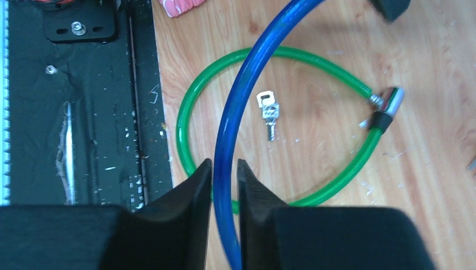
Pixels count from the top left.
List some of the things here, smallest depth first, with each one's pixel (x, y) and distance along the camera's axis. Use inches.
green cable lock: [198, 85]; 10.2 in
silver key: [266, 100]; 10.6 in

